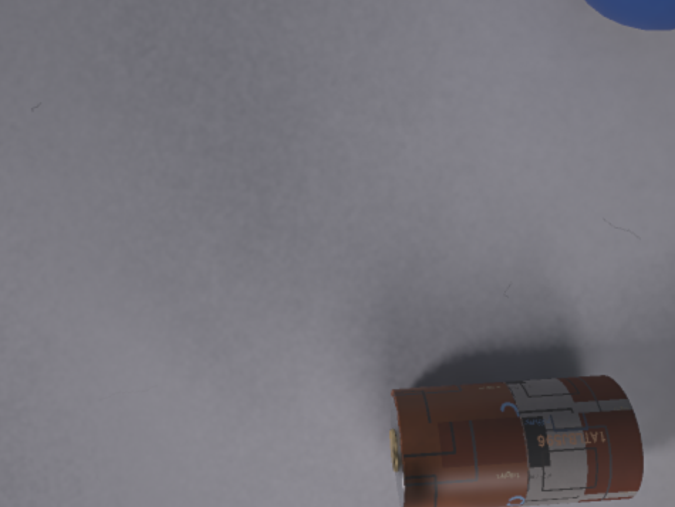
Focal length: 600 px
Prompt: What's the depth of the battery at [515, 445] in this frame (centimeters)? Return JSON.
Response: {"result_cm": 15.0}

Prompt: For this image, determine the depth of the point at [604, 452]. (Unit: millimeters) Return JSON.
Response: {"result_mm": 149}

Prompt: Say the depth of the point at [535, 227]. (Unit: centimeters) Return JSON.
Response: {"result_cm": 18.2}

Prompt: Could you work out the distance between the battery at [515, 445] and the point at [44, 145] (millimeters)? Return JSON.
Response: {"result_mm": 160}

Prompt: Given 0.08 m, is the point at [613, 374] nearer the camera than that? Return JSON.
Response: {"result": false}

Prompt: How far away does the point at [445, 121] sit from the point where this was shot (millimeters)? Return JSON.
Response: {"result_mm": 182}

